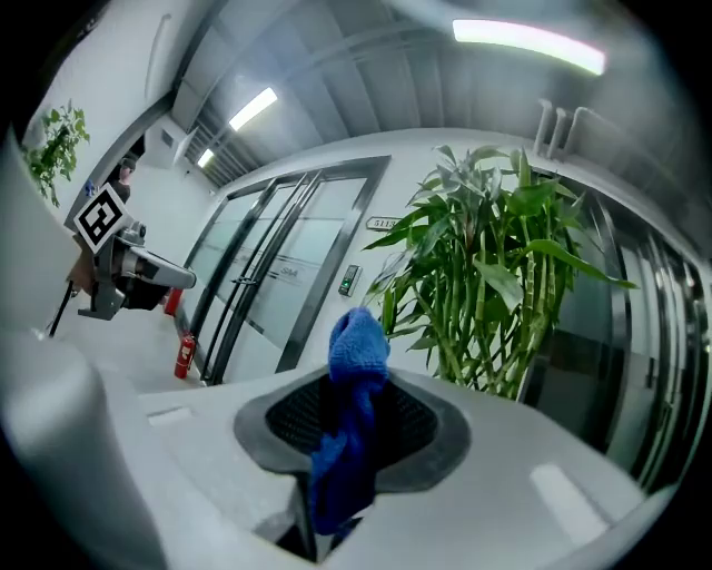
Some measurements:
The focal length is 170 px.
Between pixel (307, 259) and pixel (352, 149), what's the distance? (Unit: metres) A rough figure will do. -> 1.5 metres
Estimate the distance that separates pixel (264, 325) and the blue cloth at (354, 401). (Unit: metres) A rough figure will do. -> 1.4 metres
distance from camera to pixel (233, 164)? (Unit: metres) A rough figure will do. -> 2.9 metres
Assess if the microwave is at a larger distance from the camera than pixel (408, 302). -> not in frame
